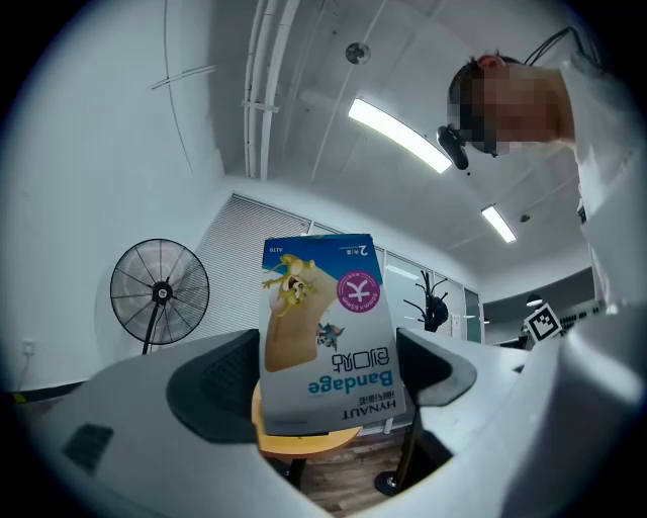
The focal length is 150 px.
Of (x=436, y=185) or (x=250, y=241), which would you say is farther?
(x=436, y=185)

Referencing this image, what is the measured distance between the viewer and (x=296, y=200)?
191.4 cm

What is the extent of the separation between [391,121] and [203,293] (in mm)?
2259

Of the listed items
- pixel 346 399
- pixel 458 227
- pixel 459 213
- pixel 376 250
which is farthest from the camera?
pixel 458 227

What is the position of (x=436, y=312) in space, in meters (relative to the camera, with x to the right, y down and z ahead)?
(0.799, 0.397, 0.931)

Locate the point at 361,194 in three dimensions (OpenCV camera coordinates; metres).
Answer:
(0.585, -1.039, 2.379)

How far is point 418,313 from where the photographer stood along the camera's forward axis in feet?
6.301

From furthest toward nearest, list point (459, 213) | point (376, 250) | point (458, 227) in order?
point (458, 227), point (459, 213), point (376, 250)

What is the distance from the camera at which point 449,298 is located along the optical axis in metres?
2.276

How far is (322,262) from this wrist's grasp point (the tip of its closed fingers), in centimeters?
5.1

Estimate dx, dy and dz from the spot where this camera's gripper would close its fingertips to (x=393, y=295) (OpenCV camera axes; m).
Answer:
(0.887, 0.456, 1.774)

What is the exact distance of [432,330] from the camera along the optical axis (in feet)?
2.974

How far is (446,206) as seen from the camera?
7.663 ft

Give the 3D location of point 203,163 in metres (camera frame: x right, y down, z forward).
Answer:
(-1.306, -1.007, 1.212)

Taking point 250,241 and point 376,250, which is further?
point 376,250

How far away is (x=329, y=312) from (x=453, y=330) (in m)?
3.141

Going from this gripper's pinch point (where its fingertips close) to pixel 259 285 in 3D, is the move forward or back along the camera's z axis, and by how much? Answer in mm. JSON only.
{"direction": "forward", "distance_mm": 1305}

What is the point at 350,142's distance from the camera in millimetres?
1916

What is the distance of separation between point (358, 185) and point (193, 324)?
2.844m

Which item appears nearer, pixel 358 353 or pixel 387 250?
pixel 358 353

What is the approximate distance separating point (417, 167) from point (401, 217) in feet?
2.937

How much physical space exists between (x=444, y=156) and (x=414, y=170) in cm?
91.5

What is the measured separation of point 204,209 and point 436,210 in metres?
3.694

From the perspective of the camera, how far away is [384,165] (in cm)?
209.8

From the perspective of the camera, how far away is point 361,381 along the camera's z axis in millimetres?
88

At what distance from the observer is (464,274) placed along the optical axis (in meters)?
2.719

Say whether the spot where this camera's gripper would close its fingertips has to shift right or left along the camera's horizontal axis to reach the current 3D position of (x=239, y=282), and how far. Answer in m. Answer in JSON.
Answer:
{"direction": "left", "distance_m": 0.854}
